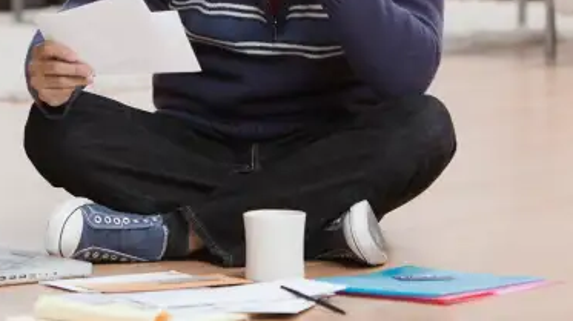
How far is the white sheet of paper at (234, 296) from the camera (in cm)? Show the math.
Opposite edges: (132, 301), (340, 286)
True span: about 24.8 cm
Span in the image = sqrt((340 - 132)^2 + (301 - 286)^2) = 209 px
Focal length: about 3440 px
Distance from the camera = focal length * true span / span in the image = 3440 * 24.8 / 209 = 408.2 cm
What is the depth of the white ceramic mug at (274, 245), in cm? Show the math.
Opposite edges: (273, 209), (273, 281)
True span: about 9.0 cm
Span in the image = 281 - 209 = 72 px
Distance from the camera = focal length * true span / span in the image = 3440 * 9.0 / 72 = 430.0 cm
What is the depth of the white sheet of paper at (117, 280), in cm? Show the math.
Opposite edges: (49, 286), (193, 275)
True span: about 18.1 cm
Span in the image = sqrt((193 - 49)^2 + (286 - 275)^2) = 144 px
Distance from the camera = focal length * true span / span in the image = 3440 * 18.1 / 144 = 432.4 cm
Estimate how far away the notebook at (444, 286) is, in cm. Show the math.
Opposite edges: (318, 279), (543, 282)
True span: about 28.0 cm
Span in the image = sqrt((543 - 318)^2 + (282 - 279)^2) = 225 px
Distance from the camera = focal length * true span / span in the image = 3440 * 28.0 / 225 = 428.1 cm
